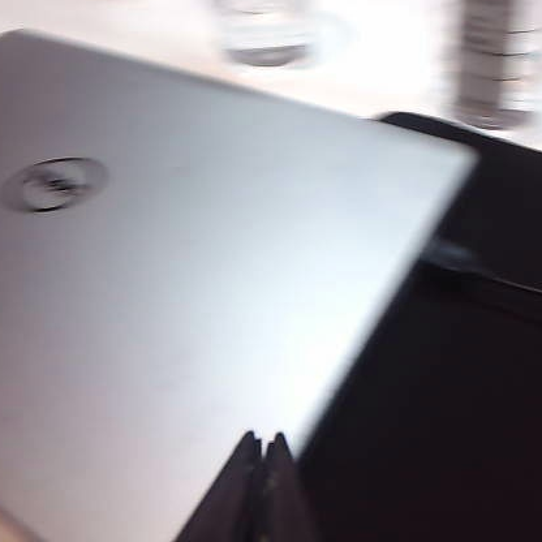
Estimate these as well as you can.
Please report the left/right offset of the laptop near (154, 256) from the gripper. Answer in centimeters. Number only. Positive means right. -6
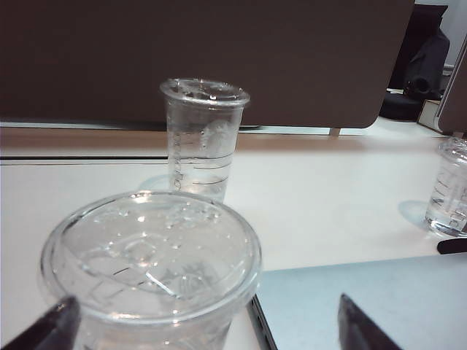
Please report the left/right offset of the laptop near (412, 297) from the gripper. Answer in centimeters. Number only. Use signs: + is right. 16
